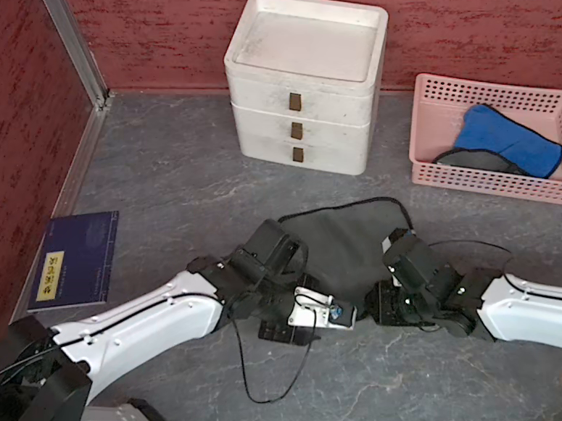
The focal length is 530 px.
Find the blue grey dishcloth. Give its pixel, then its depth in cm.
(488, 138), 114.1 cm
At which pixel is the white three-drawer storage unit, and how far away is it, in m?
(304, 72), 0.927 m
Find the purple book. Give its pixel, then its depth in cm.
(77, 269), 93.8 cm
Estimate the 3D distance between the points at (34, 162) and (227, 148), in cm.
36.9
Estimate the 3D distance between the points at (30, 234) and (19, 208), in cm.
6.3
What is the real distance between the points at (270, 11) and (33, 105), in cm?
49.0
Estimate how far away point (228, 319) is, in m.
0.625
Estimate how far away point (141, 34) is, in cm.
114.6
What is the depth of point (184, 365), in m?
0.846
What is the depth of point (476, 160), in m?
1.090
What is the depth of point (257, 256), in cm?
67.6
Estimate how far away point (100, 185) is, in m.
1.073
